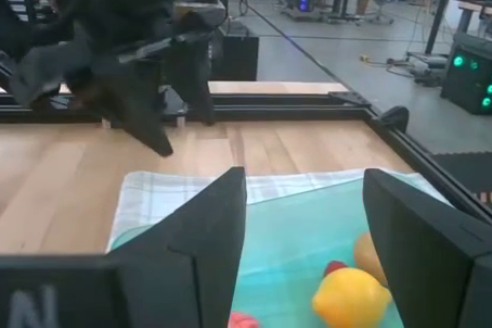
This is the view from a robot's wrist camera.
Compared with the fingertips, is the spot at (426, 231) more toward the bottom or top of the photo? Bottom.
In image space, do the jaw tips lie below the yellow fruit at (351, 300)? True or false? False.
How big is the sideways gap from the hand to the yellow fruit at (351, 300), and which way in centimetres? 4.8 cm right.
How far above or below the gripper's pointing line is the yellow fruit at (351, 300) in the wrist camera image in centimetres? 13.9 cm down.
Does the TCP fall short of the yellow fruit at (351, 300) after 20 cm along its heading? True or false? False.
